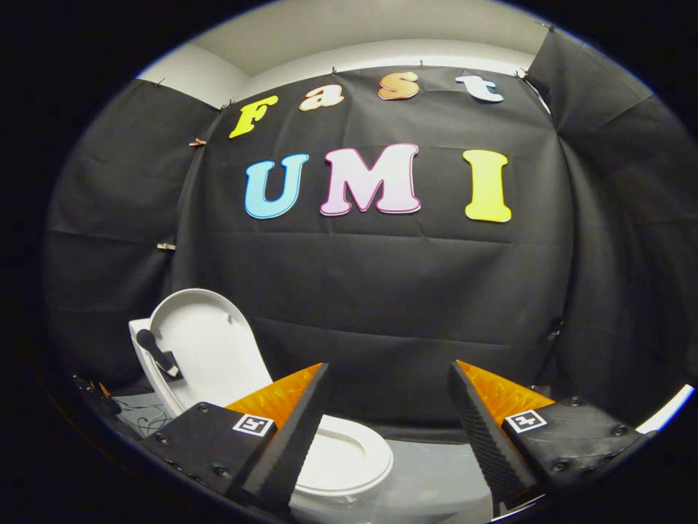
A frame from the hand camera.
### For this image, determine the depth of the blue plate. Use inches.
not in this picture

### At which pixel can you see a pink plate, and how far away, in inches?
not visible

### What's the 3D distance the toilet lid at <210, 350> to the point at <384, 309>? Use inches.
roughly 22.0 inches

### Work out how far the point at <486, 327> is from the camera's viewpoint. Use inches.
roughly 25.2 inches

